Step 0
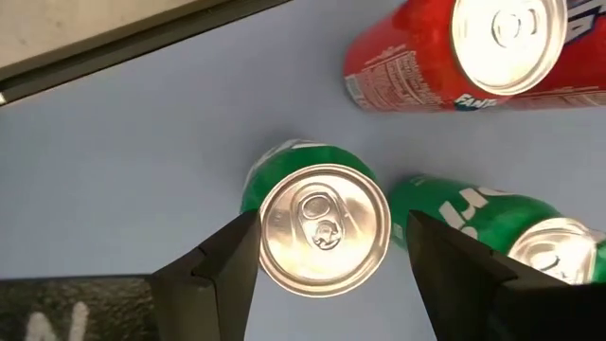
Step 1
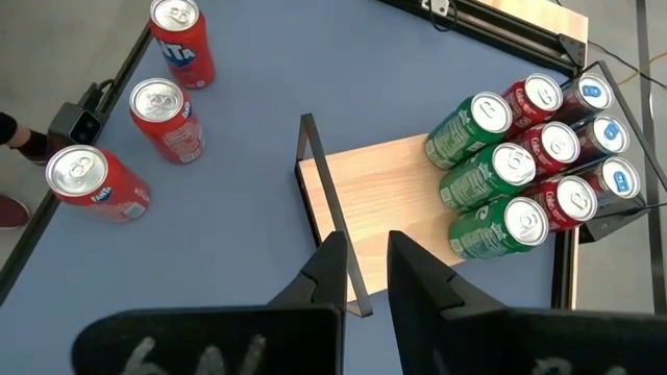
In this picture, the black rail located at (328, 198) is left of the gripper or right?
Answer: Left.
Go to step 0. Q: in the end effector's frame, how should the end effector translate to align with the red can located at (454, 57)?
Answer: 4.5 cm to the right, 5.6 cm up.
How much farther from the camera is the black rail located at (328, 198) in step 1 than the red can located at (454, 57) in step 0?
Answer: 20.6 cm.
